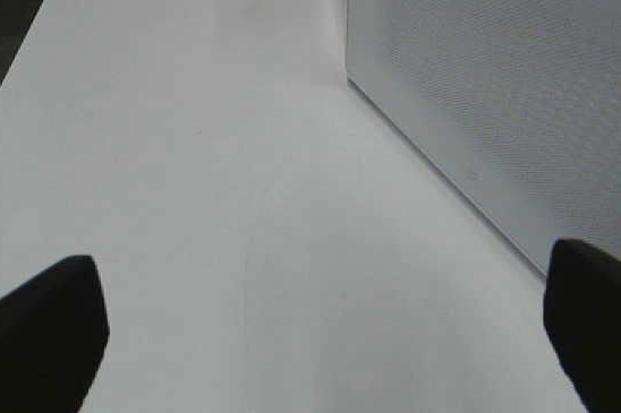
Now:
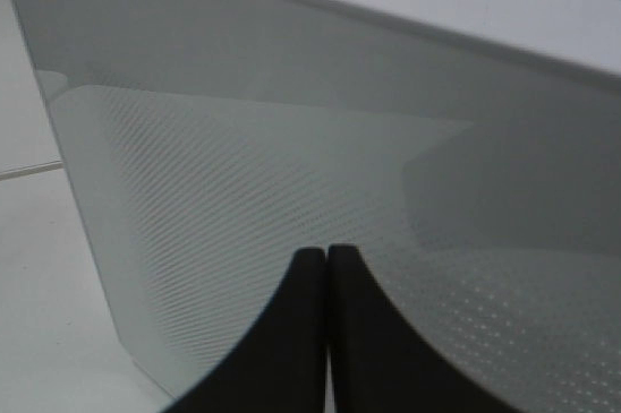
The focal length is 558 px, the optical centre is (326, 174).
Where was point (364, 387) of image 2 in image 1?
on the gripper
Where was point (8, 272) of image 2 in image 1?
[284, 9]
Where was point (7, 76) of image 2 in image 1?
out of view
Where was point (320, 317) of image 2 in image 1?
on the gripper
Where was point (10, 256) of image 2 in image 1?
[285, 0]
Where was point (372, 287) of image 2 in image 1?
on the gripper
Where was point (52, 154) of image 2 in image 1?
out of view
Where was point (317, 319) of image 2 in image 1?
on the gripper
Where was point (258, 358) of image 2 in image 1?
on the gripper
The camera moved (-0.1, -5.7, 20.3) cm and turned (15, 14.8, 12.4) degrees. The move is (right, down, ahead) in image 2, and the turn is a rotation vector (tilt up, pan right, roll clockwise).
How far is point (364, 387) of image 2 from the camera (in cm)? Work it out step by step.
In image 1: it moves with the camera, so can't triangulate
Estimated depth ≈ 7.0 cm
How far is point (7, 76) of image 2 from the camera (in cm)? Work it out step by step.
In image 1: out of view, so can't triangulate
Estimated depth ≈ 66.8 cm
